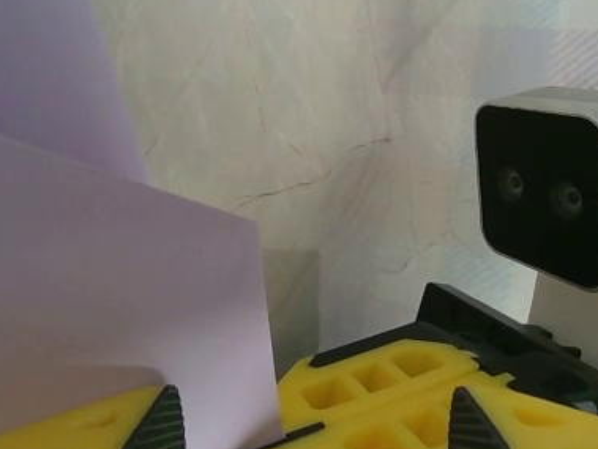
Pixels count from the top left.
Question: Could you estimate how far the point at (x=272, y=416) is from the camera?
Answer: 0.121 m.

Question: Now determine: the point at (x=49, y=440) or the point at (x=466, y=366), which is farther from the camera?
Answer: The point at (x=466, y=366).

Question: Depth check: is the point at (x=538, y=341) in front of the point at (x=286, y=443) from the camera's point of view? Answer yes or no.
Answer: No.

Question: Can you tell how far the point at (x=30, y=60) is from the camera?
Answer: 0.089 m.

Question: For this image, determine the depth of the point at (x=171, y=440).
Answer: 0.090 m.

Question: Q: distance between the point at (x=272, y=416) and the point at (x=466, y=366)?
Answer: 0.050 m.

